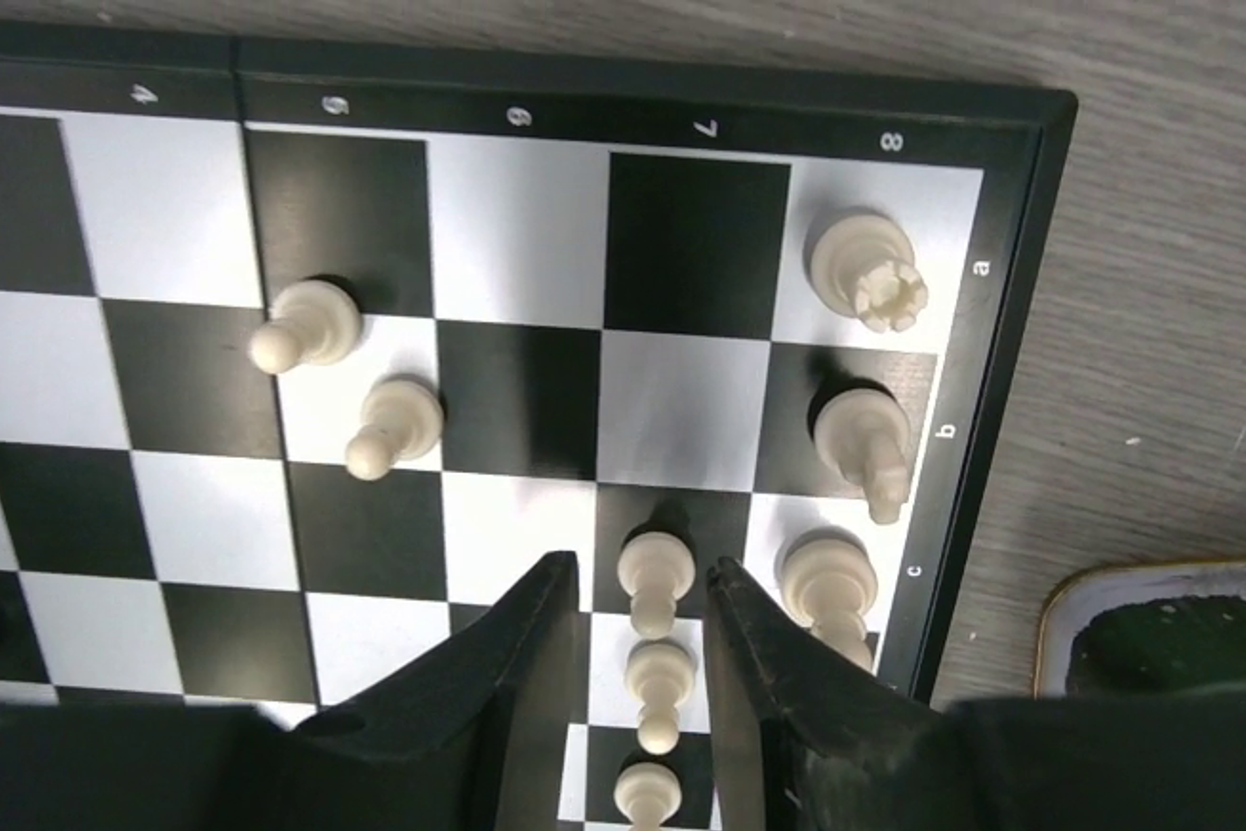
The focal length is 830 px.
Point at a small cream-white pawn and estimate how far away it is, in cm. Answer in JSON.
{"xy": [309, 332], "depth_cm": 14.1}
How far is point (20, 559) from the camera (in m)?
0.179
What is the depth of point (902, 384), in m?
0.157
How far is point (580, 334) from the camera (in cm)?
15.5
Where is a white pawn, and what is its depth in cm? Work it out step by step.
Pixel: (401, 433)
Opposite edges: (363, 421), (432, 447)
Size in the image = sqrt((432 - 363)**2 + (447 - 421)**2) = 74 px
Physical size ~ 1.4 cm
Distance = focal length * physical size / size in the image = 830 * 1.4 / 74 = 15.7 cm
